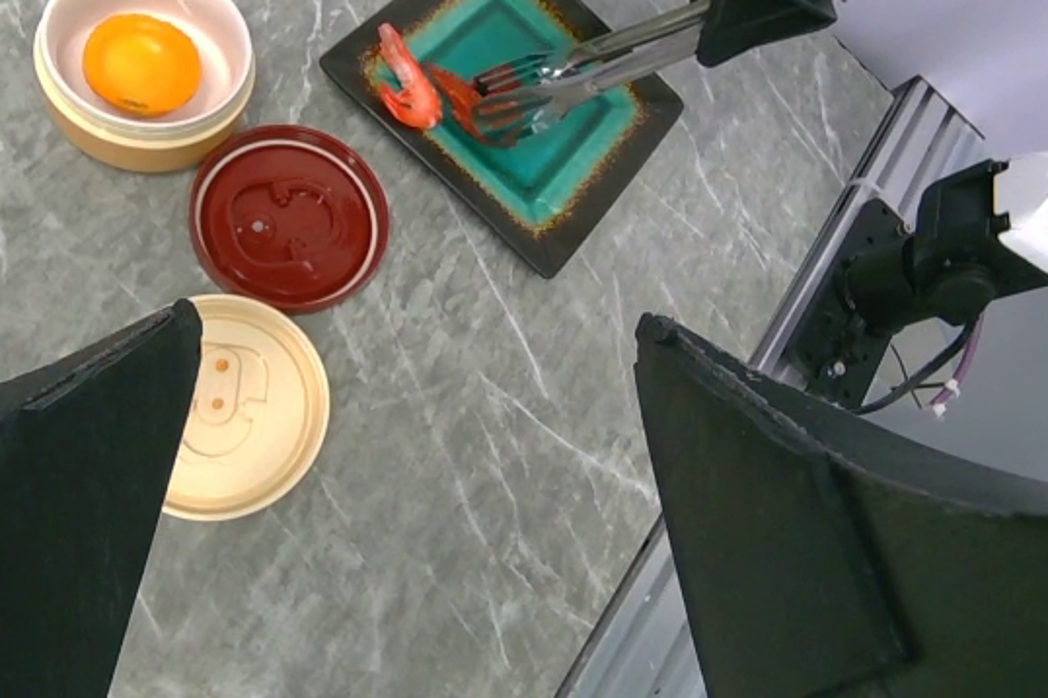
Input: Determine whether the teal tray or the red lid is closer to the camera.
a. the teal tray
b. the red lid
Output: b. the red lid
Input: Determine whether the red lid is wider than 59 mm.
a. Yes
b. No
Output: a. Yes
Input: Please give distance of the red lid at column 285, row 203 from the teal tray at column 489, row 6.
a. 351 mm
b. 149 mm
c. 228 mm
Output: c. 228 mm
